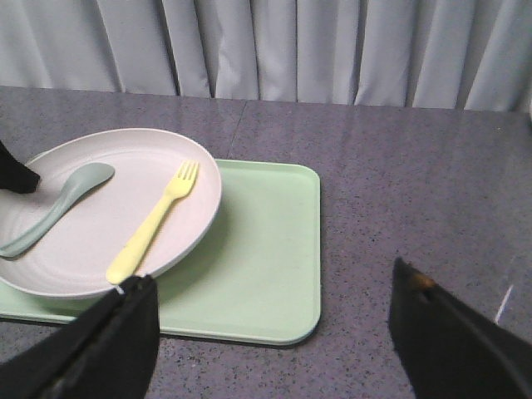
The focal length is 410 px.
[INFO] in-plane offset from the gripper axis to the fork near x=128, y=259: 13 centimeters to the left and 13 centimeters down
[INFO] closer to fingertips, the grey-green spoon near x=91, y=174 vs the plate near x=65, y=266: the plate
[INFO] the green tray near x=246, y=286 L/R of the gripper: left
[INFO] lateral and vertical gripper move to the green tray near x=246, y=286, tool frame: 2 centimeters to the left and 15 centimeters down
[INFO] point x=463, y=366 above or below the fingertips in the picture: below
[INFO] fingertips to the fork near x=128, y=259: 31 centimeters
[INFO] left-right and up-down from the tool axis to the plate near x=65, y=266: 19 centimeters to the left and 14 centimeters down
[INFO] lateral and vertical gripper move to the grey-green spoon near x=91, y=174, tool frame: 21 centimeters to the left and 8 centimeters down
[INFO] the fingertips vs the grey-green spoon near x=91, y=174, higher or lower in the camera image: lower
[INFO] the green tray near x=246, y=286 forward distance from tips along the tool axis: 23 centimeters
